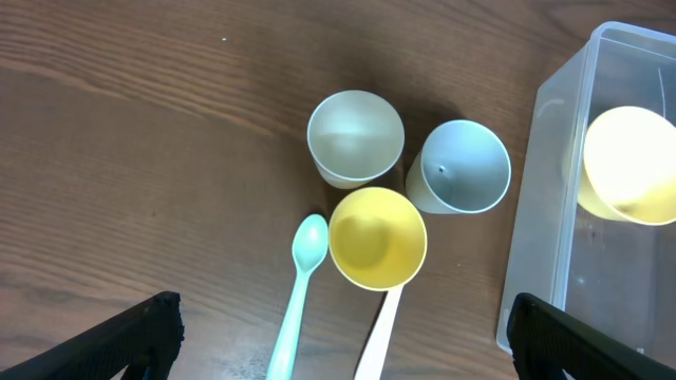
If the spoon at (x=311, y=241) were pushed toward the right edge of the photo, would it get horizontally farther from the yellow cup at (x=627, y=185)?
no

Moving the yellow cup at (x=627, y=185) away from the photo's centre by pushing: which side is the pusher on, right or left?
left

